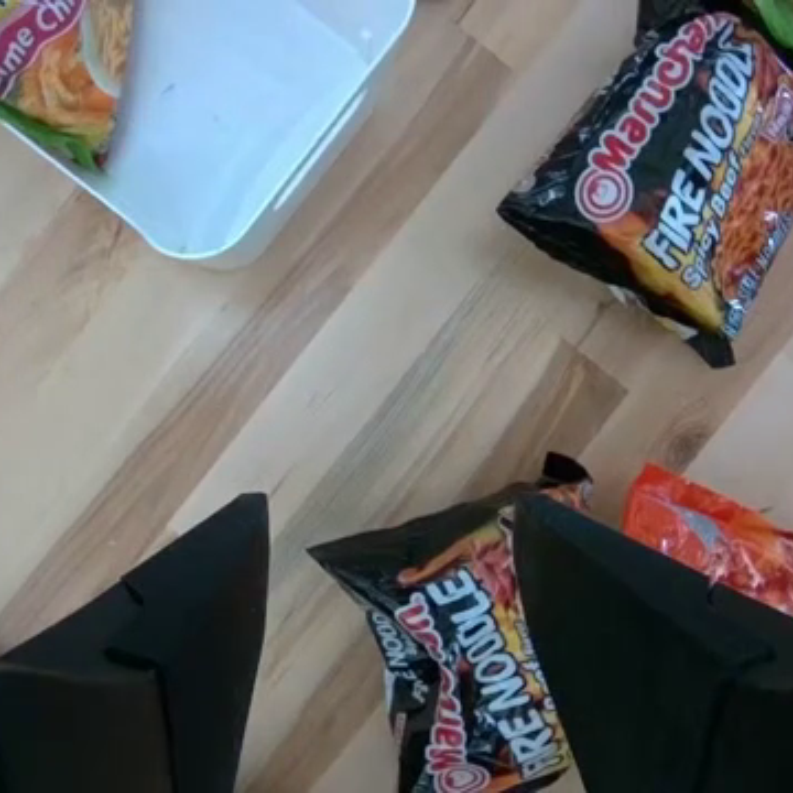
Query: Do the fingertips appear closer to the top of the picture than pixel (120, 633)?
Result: Yes.
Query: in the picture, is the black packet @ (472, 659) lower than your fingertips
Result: Yes.
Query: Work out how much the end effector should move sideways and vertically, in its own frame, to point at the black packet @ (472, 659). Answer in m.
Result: You'd move 0.047 meters right and 0.134 meters down.
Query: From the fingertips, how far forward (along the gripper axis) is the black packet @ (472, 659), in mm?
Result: It's 132 millimeters.
